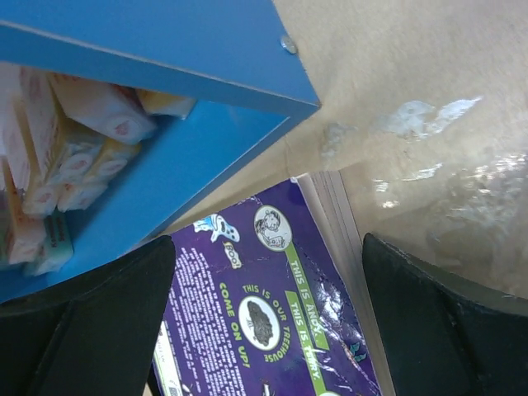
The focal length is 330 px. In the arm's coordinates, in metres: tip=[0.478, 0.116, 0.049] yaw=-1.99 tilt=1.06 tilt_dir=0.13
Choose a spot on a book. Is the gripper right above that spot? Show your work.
Book: at (261, 319)
Spot straight below the gripper: (293, 237)
Offset right in the picture ≈ -0.024 m
Offset up in the picture ≈ -0.049 m
Picture right, in the arm's axes = (cos(yaw), sin(yaw)) = (cos(-1.99), sin(-1.99)) = (-0.407, -0.913)
Picture up, in the arm's axes = (-sin(yaw), cos(yaw)) = (0.913, -0.407)
Move = offset right × picture right + offset up × picture up = -0.024 × (-0.407, -0.913) + (-0.049) × (0.913, -0.407) = (-0.035, 0.042) m
New position = tip + move = (0.478, 0.116) + (-0.035, 0.042) = (0.443, 0.158) m
Length of the move = √((-0.035)² + 0.042²) = 0.055 m
Lined up (within 0.02 m)? 0.055 ≥ 0.02, so no
